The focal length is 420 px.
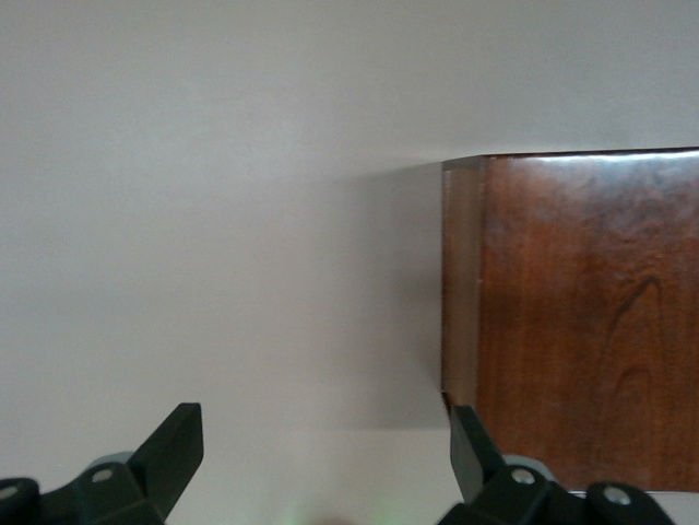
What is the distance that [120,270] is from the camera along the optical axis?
0.627 m

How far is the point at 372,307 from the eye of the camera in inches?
24.56

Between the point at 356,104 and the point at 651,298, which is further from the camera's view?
the point at 356,104

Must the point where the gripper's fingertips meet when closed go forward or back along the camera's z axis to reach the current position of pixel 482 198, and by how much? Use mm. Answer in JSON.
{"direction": "forward", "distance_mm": 215}

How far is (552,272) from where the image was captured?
388mm

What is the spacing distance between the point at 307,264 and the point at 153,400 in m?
0.337

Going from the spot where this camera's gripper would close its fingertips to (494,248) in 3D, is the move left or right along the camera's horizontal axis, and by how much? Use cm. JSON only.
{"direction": "right", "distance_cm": 13.9}

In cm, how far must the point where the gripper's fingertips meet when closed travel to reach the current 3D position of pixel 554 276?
30.3

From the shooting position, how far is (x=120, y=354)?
0.656 m

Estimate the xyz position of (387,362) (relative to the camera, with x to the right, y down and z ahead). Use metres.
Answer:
(0.052, 0.144, 0.641)

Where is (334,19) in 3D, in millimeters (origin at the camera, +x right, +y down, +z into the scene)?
(-24, -321, 545)

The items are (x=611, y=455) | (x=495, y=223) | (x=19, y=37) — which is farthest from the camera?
(x=19, y=37)

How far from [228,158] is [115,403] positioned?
0.433 m

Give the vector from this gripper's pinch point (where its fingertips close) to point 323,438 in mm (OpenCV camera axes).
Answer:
(-36, 209, 508)

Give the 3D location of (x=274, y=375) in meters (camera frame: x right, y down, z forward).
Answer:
(-0.121, 0.167, 0.653)

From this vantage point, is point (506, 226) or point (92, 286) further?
point (92, 286)

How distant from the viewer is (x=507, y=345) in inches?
15.94

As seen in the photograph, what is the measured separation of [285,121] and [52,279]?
0.425 m

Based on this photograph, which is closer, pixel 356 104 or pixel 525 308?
pixel 525 308

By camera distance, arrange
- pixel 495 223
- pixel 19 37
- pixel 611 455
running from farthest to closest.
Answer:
1. pixel 19 37
2. pixel 611 455
3. pixel 495 223

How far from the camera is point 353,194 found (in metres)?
0.591

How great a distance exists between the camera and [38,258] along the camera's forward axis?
0.628 metres

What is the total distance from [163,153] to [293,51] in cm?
22.7

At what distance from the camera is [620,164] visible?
36.6 cm

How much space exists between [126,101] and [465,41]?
1.519ft

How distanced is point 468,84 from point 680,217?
0.989ft

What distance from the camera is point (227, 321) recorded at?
637 millimetres
